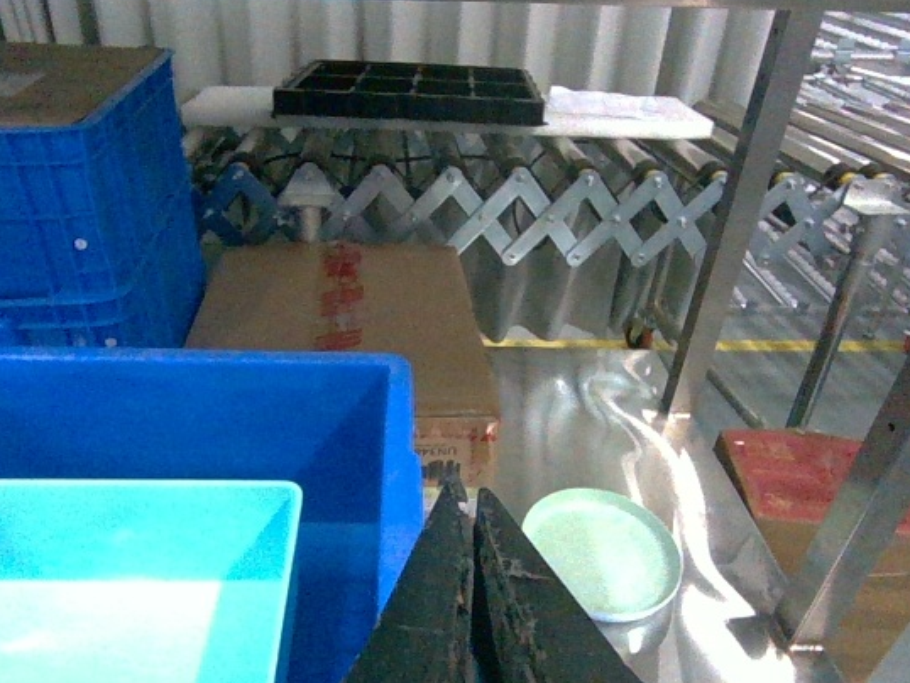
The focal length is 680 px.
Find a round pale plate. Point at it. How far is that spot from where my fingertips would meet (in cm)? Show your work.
Where the fingertips would meet: at (461, 505), depth: about 10.1 cm
Round pale plate: at (614, 555), depth: about 79.4 cm
Forward = object depth - fingertip depth = 79.4 - 10.1 = 69.3 cm
Right of the fingertips: about 24.2 cm
Down from the fingertips: about 21.6 cm
Distance = sqrt(forward^2 + right^2 + down^2) = sqrt(69.3^2 + 24.2^2 + 21.6^2) = 76.5 cm
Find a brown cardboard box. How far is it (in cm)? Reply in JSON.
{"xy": [396, 298], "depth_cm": 94.3}
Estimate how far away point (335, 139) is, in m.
1.13
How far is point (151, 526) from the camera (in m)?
0.50
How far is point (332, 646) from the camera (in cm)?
49.4
